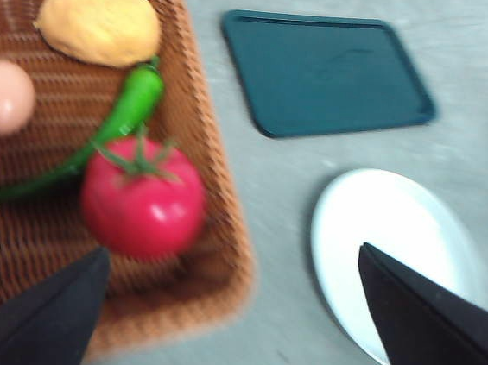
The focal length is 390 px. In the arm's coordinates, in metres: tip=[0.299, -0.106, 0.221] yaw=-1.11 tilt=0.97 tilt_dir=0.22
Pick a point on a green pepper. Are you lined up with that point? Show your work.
Green pepper: at (126, 114)
Going straight down, the gripper lands at: (164, 329)
Gap right in the picture ≈ -0.043 m
Gap up in the picture ≈ 0.156 m
Picture right, in the arm's axes = (cos(yaw), sin(yaw)) = (cos(-1.11), sin(-1.11)) = (0.445, -0.896)
Picture up, in the arm's axes = (-sin(yaw), cos(yaw)) = (0.896, 0.445)
Move = gap right * picture right + gap up * picture up = -0.043 * (0.445, -0.896) + 0.156 * (0.896, 0.445) = (0.121, 0.108) m
Target = tip + move = (0.299, -0.106) + (0.121, 0.108) = (0.420, 0.002) m
Distance to move = sqrt(0.121^2 + 0.108^2) = 0.162 m
Lined up (within 0.02 m)? 0.162 >= 0.02, so no
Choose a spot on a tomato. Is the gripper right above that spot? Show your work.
Tomato: at (144, 201)
Going straight down, the gripper lands at: (164, 329)
Gap right in the picture ≈ -0.023 m
Gap up in the picture ≈ 0.066 m
Picture right, in the arm's axes = (cos(yaw), sin(yaw)) = (cos(-1.11), sin(-1.11)) = (0.445, -0.896)
Picture up, in the arm's axes = (-sin(yaw), cos(yaw)) = (0.896, 0.445)
Move = gap right * picture right + gap up * picture up = -0.023 * (0.445, -0.896) + 0.066 * (0.896, 0.445) = (0.049, 0.050) m
Target = tip + move = (0.299, -0.106) + (0.049, 0.050) = (0.348, -0.056) m
Distance to move = sqrt(0.049^2 + 0.050^2) = 0.070 m
Lined up (within 0.02 m)? 0.070 >= 0.02, so no
